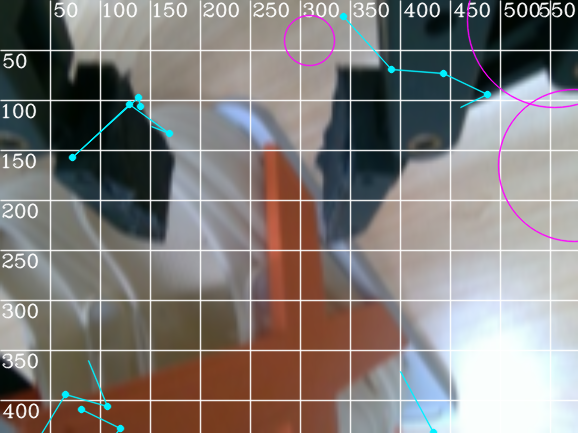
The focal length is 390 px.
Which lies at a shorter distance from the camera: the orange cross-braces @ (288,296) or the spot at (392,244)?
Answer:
The orange cross-braces @ (288,296)
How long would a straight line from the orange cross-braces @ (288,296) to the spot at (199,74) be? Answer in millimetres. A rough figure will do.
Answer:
121 millimetres
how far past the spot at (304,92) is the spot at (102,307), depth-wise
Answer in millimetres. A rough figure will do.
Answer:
41 millimetres
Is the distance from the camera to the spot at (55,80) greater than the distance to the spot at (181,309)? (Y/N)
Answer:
N
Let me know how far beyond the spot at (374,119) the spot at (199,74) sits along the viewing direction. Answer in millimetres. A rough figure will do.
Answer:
119 millimetres
